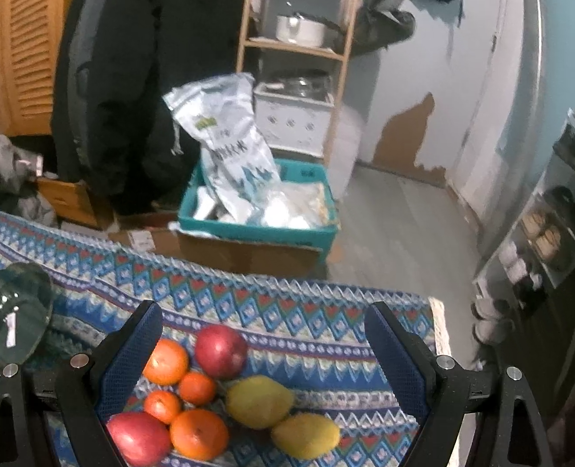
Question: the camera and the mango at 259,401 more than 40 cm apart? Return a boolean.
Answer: false

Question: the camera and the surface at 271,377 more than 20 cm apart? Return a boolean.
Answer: true

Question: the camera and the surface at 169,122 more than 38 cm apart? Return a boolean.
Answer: true

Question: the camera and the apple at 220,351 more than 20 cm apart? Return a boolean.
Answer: true

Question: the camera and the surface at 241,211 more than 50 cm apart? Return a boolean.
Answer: true

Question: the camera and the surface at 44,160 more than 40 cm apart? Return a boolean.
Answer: true

